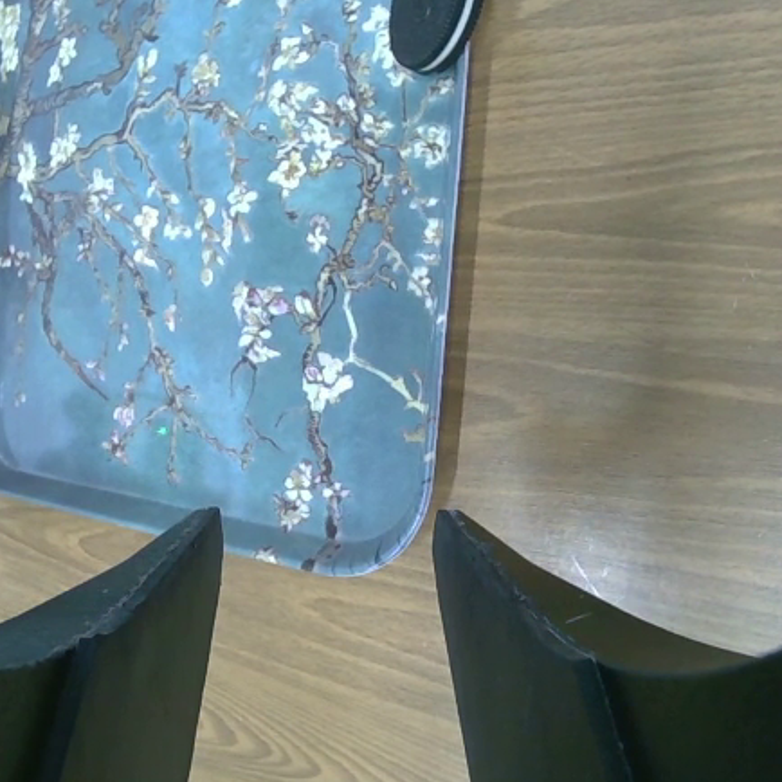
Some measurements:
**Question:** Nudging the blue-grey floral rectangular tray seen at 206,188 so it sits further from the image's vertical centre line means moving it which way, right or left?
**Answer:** left

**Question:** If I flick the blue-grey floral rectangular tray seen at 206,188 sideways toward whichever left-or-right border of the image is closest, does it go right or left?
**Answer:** left

